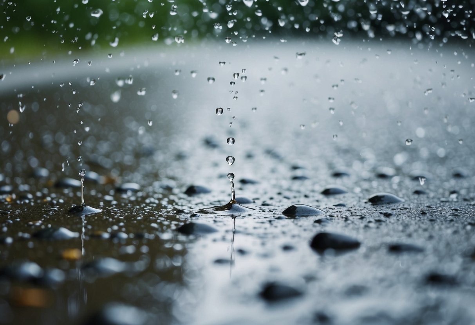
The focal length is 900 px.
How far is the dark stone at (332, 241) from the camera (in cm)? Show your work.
Edge pixels: (310, 245), (360, 242)
Actual span ~ 2.1 cm
Span in pixels = sqrt((360 - 310)**2 + (245 - 242)**2) = 50 px
Depth = focal length * actual span / span in pixels = 900 * 2.1 / 50 = 37.8 cm
